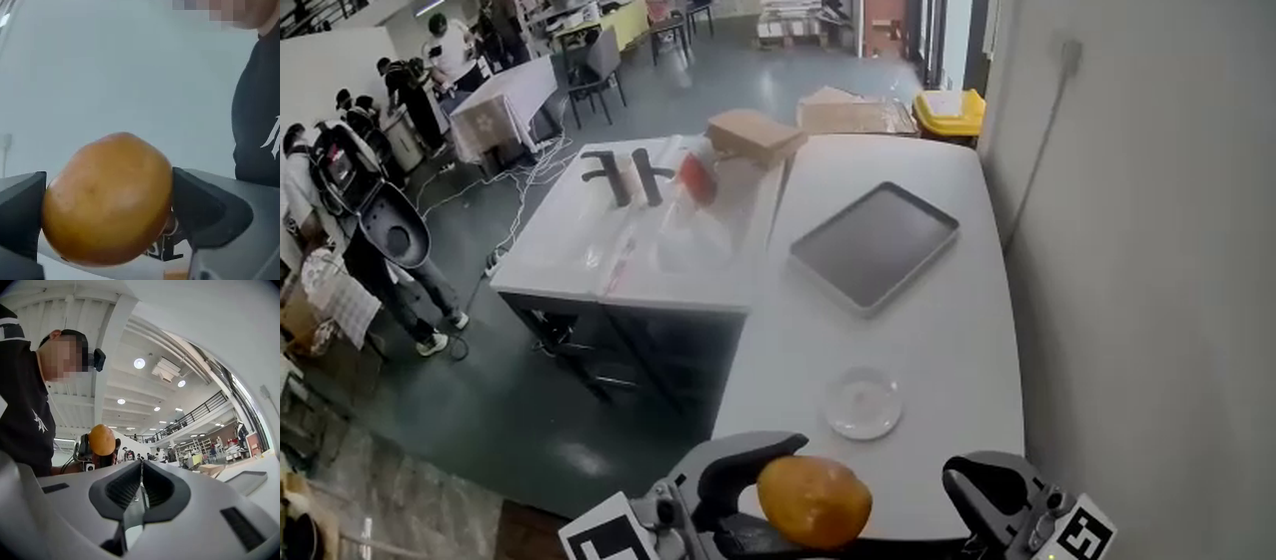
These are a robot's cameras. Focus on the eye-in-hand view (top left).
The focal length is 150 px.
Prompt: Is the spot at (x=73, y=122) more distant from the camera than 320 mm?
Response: Yes

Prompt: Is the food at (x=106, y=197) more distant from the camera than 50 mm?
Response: Yes

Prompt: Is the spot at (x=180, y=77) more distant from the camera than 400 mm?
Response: Yes

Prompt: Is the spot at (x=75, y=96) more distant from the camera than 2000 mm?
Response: No

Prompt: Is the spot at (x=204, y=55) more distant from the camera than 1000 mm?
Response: No

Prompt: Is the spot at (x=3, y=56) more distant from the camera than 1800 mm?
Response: No

